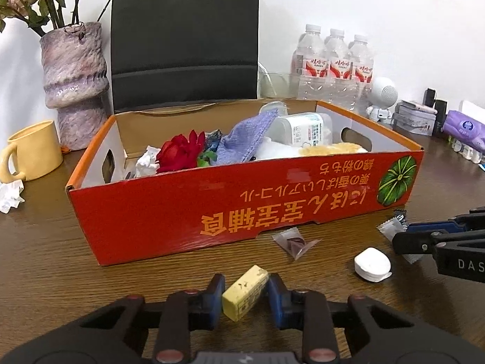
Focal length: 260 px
Splitting the image with a vertical line between the yellow mug and the yellow block at pixel (246, 292), is the yellow block at pixel (246, 292) in the left or right part? Right.
Suppose the yellow mug and the yellow block at pixel (246, 292) traded spots. Would the yellow mug then be farther from the camera than the yellow block at pixel (246, 292)? No.
A lid slides in horizontally and hides the yellow mug only after hiding the yellow block at pixel (246, 292). From which side of the image does it enter: left or right? Right.
If the gripper ignored the item closer to the image's top edge, which of the yellow mug or the yellow block at pixel (246, 292) would it pick? The yellow block.
To make 'the yellow block at pixel (246, 292) is ___ the camera than the yellow mug' true, which would you put in the blank, closer to or farther from? Closer to.
A crop window starts centred on the image; to bring it closer to the vase, should it slide right or left? Left.
